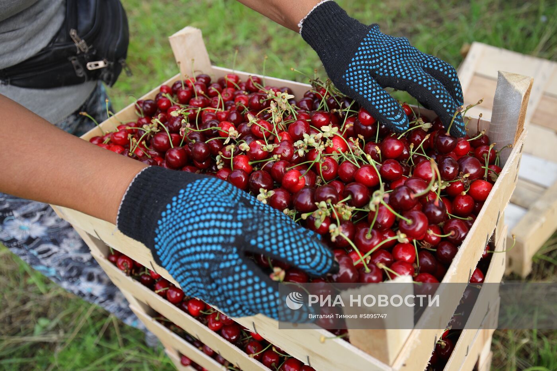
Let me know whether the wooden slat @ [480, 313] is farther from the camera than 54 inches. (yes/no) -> No.
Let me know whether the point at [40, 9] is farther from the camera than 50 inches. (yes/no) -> No.
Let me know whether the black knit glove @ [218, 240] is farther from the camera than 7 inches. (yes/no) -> Yes.
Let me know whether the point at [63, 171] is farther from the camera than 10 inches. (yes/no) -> Yes.
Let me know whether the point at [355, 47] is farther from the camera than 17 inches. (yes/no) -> Yes.
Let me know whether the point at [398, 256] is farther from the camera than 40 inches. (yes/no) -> No.
